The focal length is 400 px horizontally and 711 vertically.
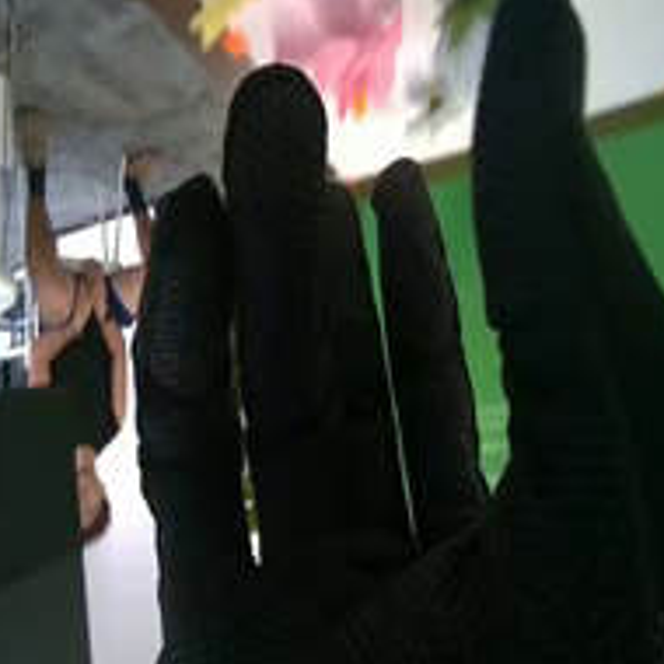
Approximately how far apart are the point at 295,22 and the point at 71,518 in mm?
618

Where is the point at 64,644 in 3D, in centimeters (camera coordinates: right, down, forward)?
(-40.0, 26.4, 60.6)

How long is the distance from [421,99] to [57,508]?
63.0 cm

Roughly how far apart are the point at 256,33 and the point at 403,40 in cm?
8.8

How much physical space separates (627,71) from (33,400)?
763mm

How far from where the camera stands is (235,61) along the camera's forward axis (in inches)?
9.58

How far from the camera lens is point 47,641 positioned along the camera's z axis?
1.928 feet

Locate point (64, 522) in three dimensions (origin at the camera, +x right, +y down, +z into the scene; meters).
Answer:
(-0.409, 0.165, 0.620)

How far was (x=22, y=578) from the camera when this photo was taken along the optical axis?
1.865ft

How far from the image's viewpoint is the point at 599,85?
1.018 feet

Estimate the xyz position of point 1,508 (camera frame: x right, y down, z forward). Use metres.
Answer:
(-0.450, 0.136, 0.557)

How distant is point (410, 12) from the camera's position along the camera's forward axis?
8.76 inches

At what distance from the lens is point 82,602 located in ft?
2.07

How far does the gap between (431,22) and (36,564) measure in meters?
0.67

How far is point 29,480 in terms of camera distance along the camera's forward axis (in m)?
0.59

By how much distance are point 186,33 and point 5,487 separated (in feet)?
1.81

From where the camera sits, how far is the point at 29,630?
1.871 feet

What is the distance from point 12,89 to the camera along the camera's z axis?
1747mm
